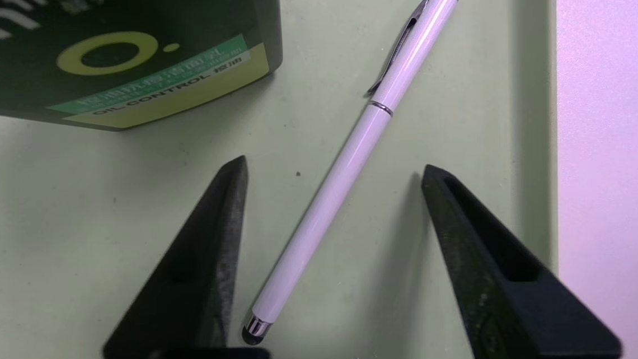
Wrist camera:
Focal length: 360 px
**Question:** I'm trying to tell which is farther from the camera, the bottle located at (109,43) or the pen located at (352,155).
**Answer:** The pen

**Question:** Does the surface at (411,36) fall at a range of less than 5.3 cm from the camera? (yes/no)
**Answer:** No

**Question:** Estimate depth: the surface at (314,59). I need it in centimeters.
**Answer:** 13 cm

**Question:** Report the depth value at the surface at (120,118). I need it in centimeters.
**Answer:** 10 cm

